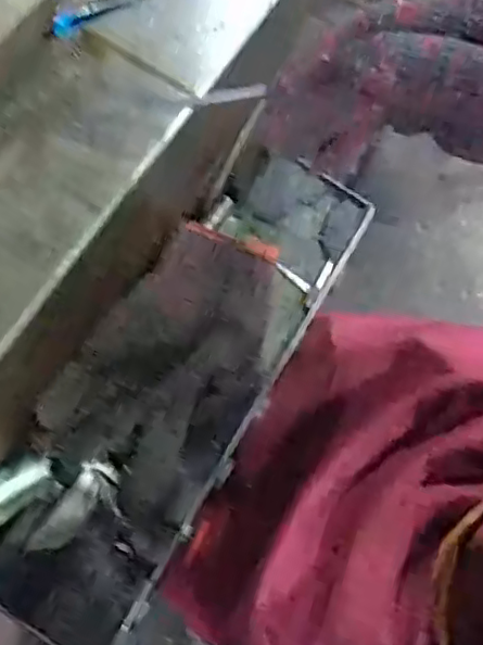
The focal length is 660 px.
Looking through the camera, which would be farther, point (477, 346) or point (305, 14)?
point (477, 346)

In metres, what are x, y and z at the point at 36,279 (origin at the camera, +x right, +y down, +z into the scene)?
(-0.113, -0.023, 0.355)

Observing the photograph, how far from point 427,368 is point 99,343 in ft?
0.86

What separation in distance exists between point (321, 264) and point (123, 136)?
20.9 centimetres

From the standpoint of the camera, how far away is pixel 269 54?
46.0cm

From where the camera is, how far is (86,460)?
438mm

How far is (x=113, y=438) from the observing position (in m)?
0.45

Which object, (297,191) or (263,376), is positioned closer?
(263,376)

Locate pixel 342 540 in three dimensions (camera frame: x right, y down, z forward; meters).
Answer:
(0.076, 0.167, 0.538)

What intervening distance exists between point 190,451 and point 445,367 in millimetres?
217

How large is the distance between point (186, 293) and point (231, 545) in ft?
0.85

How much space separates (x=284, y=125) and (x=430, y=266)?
2.747 ft

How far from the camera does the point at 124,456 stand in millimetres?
447

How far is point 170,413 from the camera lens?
0.46 m

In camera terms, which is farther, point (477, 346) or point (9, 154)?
point (477, 346)

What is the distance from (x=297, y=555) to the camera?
0.55 metres

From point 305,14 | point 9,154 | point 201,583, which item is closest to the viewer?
point 9,154

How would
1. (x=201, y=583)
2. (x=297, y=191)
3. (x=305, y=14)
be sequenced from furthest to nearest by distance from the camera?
(x=201, y=583)
(x=297, y=191)
(x=305, y=14)

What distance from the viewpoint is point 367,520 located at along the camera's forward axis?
53.3cm

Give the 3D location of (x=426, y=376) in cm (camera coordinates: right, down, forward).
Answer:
(14.4, 4.1, 54.5)

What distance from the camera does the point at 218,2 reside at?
1.395 feet

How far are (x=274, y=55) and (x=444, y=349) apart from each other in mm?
272

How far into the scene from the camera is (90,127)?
39.3 centimetres
